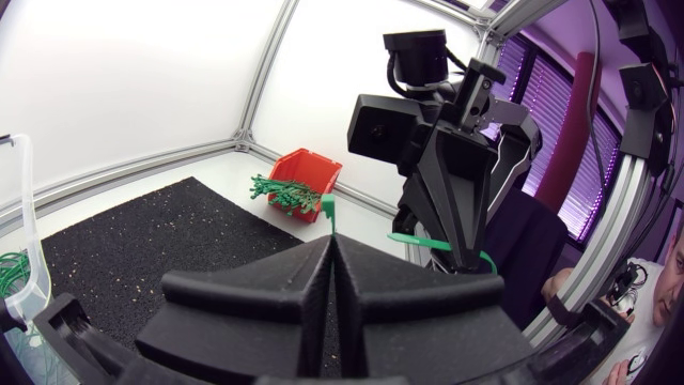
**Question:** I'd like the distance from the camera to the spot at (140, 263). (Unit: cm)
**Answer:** 26.6cm

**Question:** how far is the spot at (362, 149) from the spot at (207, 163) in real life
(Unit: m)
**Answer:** 0.652m

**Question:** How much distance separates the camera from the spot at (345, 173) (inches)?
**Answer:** 34.2in

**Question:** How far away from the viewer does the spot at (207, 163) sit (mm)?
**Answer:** 693mm

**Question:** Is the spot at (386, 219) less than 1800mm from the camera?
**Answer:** yes

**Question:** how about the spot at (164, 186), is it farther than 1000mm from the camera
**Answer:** no

